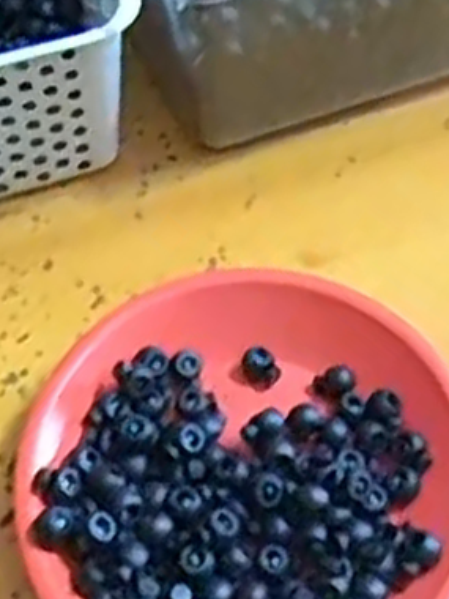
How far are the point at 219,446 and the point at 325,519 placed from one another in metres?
0.057

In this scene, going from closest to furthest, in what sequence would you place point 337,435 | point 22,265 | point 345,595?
point 345,595 → point 337,435 → point 22,265

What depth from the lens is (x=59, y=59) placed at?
496 millimetres

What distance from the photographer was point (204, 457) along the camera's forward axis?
47.4 cm

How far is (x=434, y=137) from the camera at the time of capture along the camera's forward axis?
601mm

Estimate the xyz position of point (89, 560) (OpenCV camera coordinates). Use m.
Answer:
(-0.054, 0.103, 0.446)

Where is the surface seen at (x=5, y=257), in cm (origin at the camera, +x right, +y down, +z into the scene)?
(-11.3, -2.2, 55.6)

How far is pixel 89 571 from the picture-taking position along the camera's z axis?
444 mm

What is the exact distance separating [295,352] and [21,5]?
255 millimetres

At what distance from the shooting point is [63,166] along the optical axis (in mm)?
568

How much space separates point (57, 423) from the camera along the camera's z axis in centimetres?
47.8

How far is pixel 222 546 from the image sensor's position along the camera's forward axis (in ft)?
1.476

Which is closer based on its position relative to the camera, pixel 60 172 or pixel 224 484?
pixel 224 484

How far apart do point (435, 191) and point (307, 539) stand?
22.8 centimetres

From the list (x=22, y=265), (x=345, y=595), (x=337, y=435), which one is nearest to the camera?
(x=345, y=595)

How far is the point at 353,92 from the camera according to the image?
578 millimetres

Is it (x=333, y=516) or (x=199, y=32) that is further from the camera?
(x=199, y=32)

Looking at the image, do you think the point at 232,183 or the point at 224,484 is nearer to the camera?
the point at 224,484

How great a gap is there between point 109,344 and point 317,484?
0.116 metres

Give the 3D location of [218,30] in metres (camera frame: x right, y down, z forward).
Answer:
(-0.004, -0.134, 0.518)

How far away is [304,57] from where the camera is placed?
21.63 inches

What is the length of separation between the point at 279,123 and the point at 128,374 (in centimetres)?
17.1

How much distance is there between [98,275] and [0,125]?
0.298 ft
